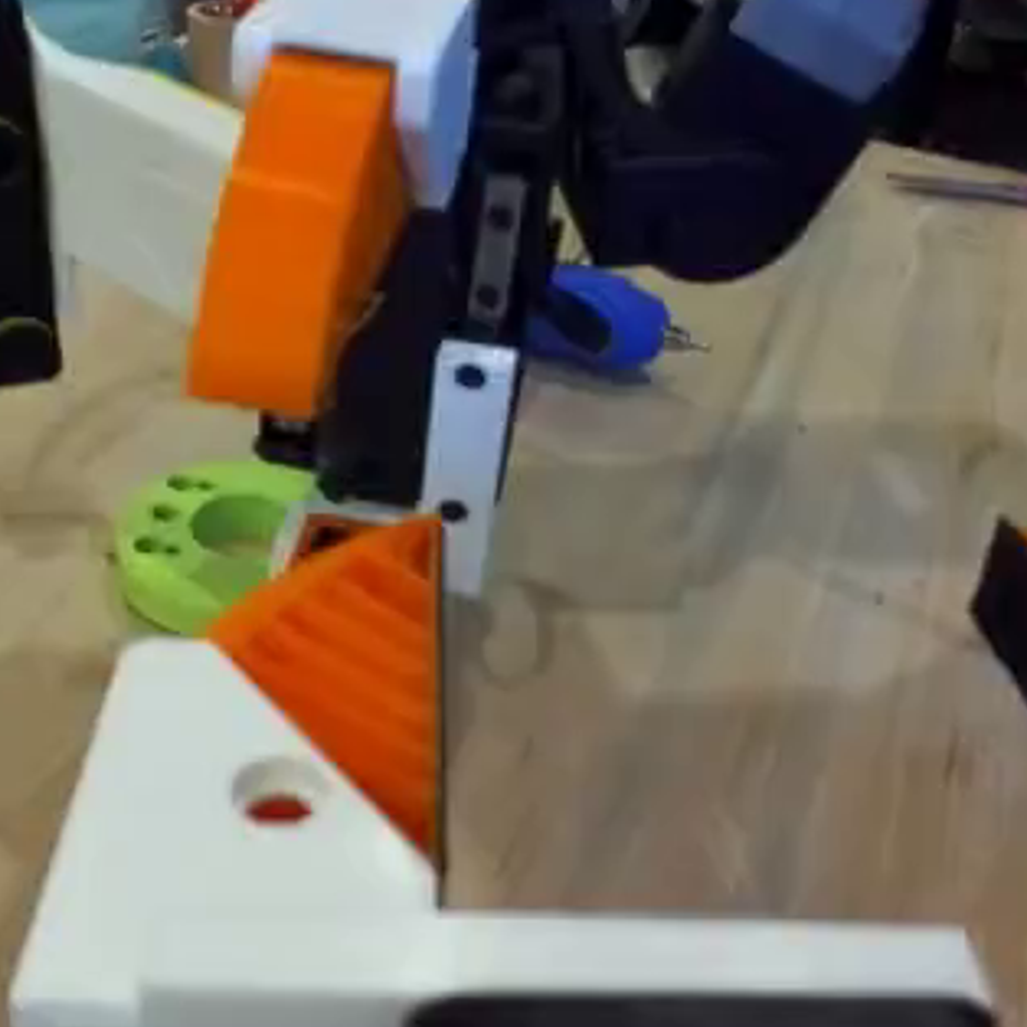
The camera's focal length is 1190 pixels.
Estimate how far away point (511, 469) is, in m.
0.503
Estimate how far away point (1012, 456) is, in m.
0.549
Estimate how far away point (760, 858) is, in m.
0.349
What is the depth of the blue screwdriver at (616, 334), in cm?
56.4
